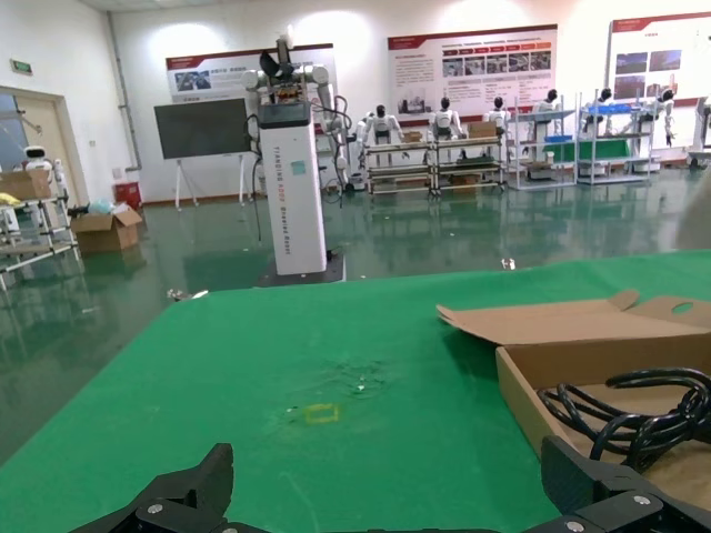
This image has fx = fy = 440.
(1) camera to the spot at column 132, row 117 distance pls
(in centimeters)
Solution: 667.0
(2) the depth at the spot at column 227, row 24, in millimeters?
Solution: 6246
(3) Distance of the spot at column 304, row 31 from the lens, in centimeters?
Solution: 625.3
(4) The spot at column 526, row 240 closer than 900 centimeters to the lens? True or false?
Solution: true
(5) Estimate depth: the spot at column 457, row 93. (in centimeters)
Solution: 643.0
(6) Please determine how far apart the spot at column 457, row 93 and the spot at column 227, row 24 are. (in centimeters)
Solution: 349.3
